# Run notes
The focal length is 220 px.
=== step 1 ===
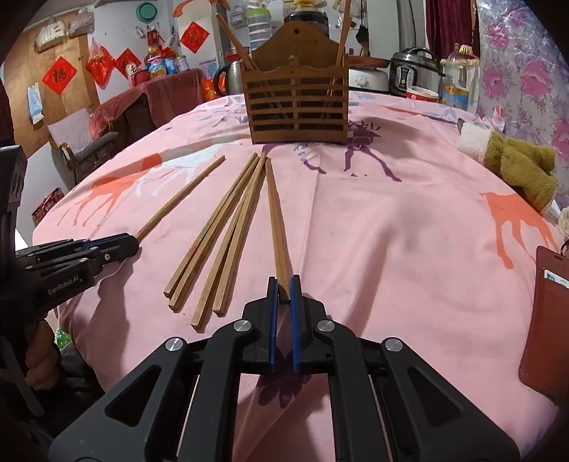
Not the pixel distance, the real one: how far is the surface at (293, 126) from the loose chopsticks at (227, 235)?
I get 0.198 meters.
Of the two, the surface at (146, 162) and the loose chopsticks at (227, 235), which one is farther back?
The surface at (146, 162) is the farther one.
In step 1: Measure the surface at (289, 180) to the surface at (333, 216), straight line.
About 0.074 meters.
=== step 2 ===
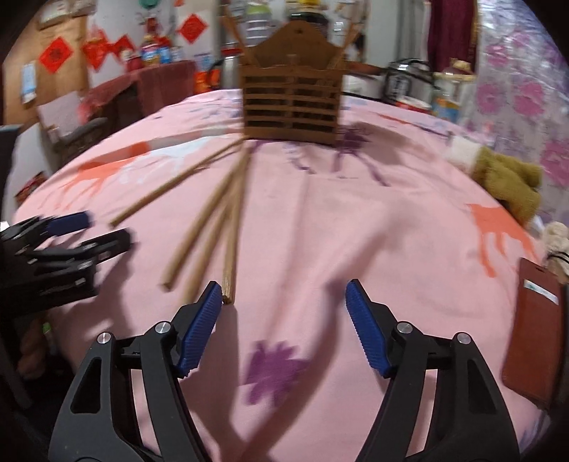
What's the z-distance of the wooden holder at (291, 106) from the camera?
Depth: 0.267 meters.
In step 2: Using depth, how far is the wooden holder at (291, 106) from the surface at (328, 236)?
I get 0.202 meters.
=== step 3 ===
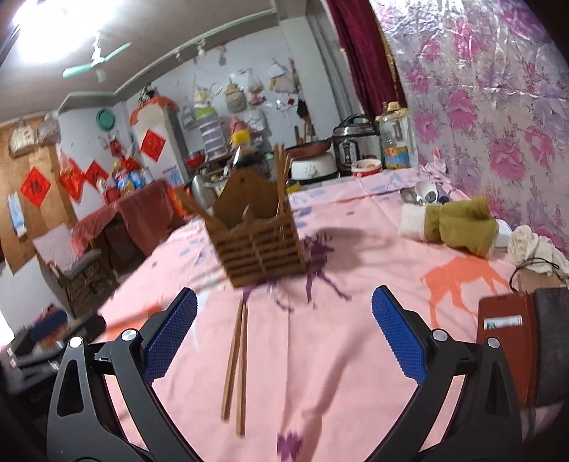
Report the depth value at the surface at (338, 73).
I'd estimate 1.894 meters.
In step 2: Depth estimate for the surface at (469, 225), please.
The camera is 0.168 meters from the surface at (469, 225).
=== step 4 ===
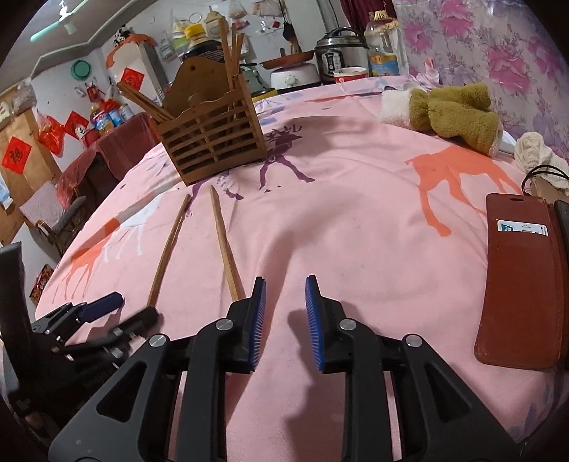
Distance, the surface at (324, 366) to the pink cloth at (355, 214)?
It's about 0.137 meters.
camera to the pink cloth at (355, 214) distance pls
The depth is 0.178 meters.
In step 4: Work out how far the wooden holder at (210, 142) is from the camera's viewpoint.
Maybe 0.288 meters.
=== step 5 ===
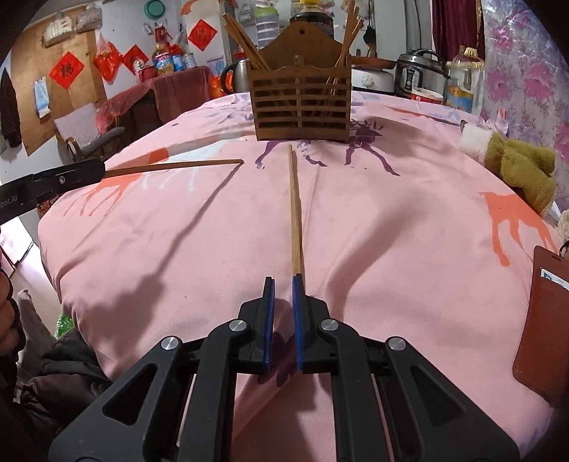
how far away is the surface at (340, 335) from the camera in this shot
It's roughly 0.072 meters from the lens.
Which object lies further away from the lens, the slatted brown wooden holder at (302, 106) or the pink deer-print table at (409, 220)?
That's the slatted brown wooden holder.
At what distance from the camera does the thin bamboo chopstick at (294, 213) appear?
I'd say 0.182 meters.
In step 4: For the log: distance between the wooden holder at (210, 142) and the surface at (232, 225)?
I get 0.150 meters.
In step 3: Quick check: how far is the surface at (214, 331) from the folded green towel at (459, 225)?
That's roughly 0.416 meters.
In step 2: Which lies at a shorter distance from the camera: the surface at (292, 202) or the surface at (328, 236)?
The surface at (328, 236) sits closer.
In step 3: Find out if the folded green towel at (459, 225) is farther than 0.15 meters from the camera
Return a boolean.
True
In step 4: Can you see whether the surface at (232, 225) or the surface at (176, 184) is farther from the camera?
That's the surface at (176, 184).
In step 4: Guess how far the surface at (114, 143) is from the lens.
1.327 meters.
